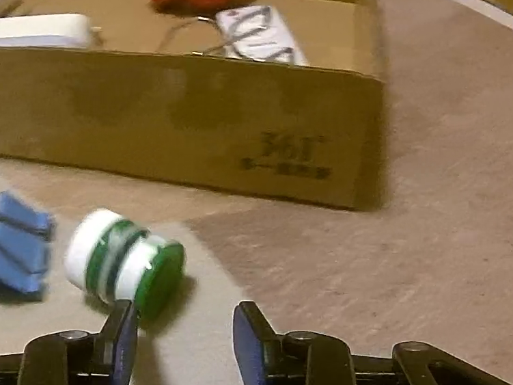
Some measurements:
### If I put my fingers on the right side of the small green lip salve jar at x=114, y=259, from the camera's view, are they between the small green lip salve jar at x=114, y=259 and the blue binder clip at x=11, y=265?
A: no
B: yes
A: no

### Suppose the blue binder clip at x=11, y=265 gets flicked horizontally so it crosses the whole picture before leaving. Does it go right or left?
A: left
B: right
B: right

### To reach the small green lip salve jar at x=114, y=259 from the image centre, should the gripper move towards or away from the image's right edge?
A: away from
B: towards
A: away from

